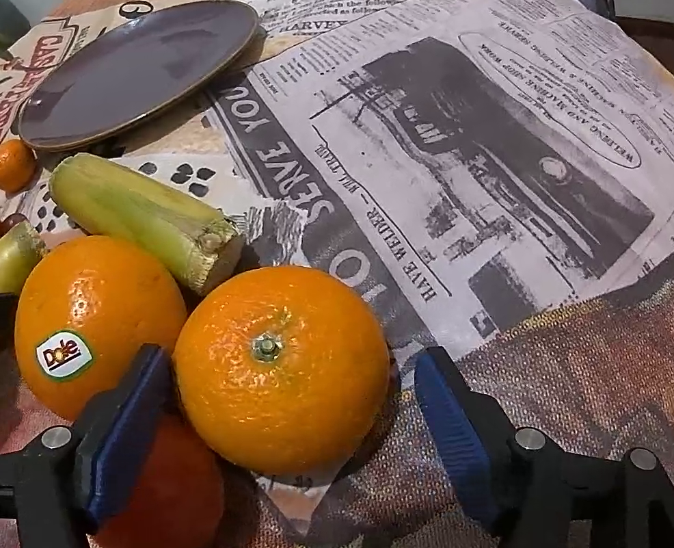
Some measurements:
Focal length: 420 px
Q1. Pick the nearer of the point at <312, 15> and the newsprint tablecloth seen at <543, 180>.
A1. the newsprint tablecloth seen at <543, 180>

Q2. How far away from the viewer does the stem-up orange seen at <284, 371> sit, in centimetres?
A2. 10.1 centimetres

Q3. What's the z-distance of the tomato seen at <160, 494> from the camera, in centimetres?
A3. 8.8 centimetres

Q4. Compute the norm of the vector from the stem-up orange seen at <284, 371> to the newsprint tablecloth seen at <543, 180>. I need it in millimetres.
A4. 136 millimetres

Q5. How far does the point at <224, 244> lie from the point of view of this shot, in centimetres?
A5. 14.2 centimetres

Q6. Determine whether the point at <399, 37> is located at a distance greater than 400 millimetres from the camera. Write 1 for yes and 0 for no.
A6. 0

